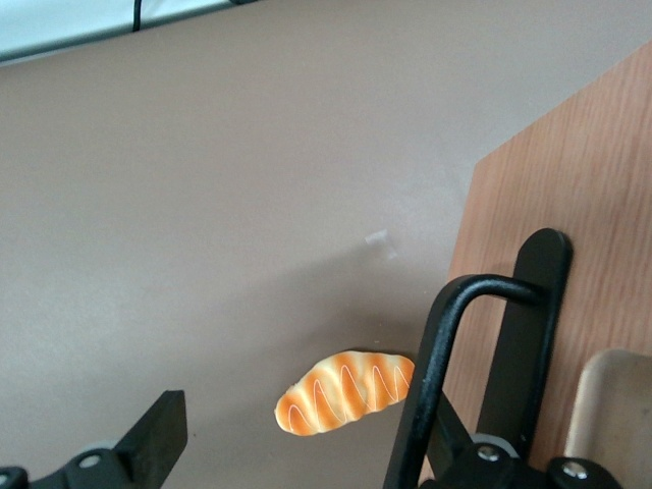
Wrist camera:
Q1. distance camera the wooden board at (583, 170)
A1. The depth is 142 millimeters.

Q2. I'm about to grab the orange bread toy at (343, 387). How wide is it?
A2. 60 millimeters

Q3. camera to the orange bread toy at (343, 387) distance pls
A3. Roughly 348 millimeters from the viewpoint.

